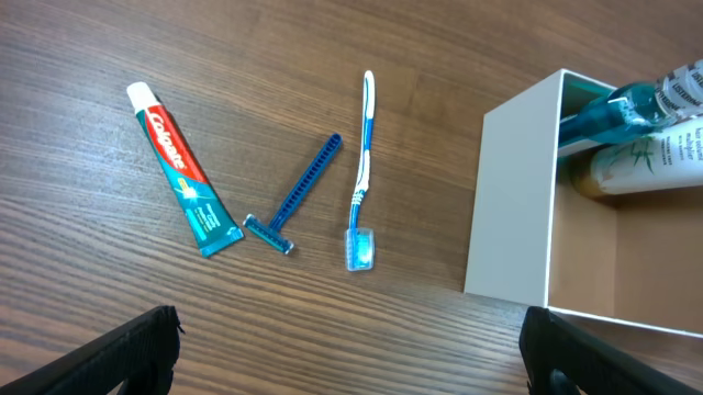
Which way is the blue disposable razor at <267, 232>, left or right of the gripper jaws? Tell me briefly. Left!
How distant is the blue mouthwash bottle at <645, 105> from the gripper fingertips? Tell me briefly. My estimate: 26.6 cm.
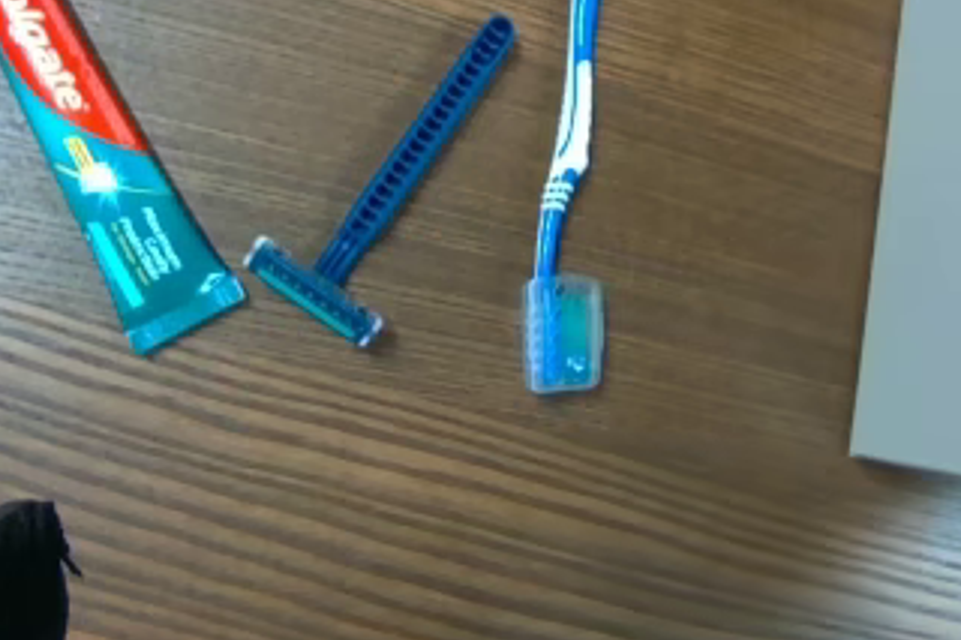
Which way is the toothpaste tube at <172, 283>, left or right of the gripper jaws? Tell me briefly. Left!
How distant is the blue razor at <307, 283> from the gripper fingertips? Tell me briefly. My estimate: 20.8 cm.
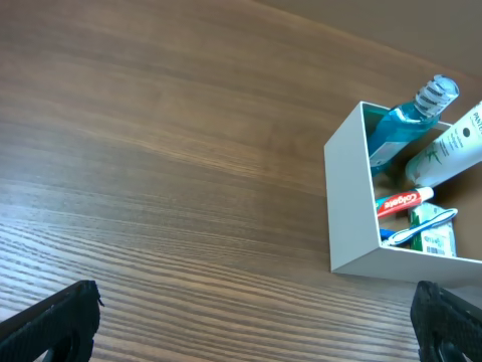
Which way is the toothbrush at <403, 235>, left or right of the gripper jaws? Tell me briefly. Right!
How distant is the teal mouthwash bottle at <412, 117> from the gripper fingertips? Tell me briefly. My estimate: 32.4 cm.
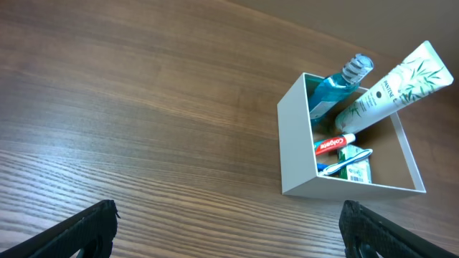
Which way is the toothbrush at <333, 168>, left or right of the gripper jaws? Tell me briefly. Right!
How distant is the red-and-teal toothpaste tube at <324, 146> from the gripper fingertips? Tell me briefly. My estimate: 37.3 cm.
